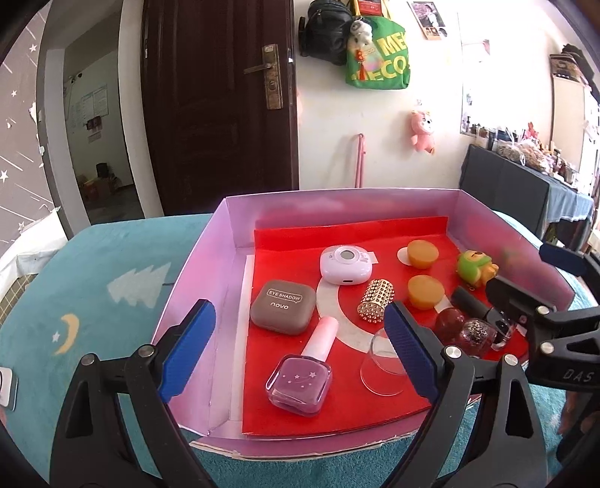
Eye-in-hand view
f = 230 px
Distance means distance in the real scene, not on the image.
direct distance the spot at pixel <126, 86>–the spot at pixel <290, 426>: 154.5 cm
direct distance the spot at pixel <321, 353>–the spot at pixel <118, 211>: 327.5 cm
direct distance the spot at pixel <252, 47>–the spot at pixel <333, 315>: 90.4 cm
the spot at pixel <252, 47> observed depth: 62.1 cm
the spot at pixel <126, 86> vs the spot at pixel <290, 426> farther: the spot at pixel <126, 86>
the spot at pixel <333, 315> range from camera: 18.8 cm
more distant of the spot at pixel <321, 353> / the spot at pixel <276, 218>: the spot at pixel <276, 218>
